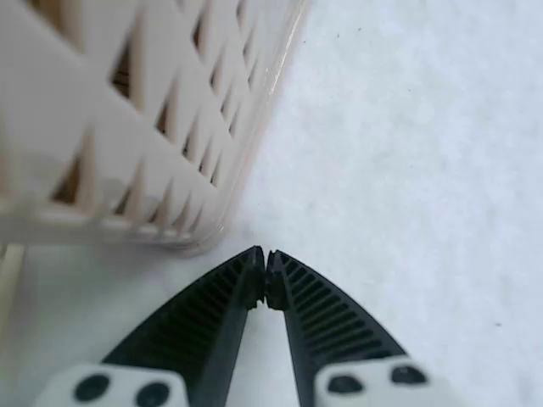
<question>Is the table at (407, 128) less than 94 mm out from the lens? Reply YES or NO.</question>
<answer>NO.</answer>
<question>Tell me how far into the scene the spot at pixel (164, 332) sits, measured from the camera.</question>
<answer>87 mm.</answer>
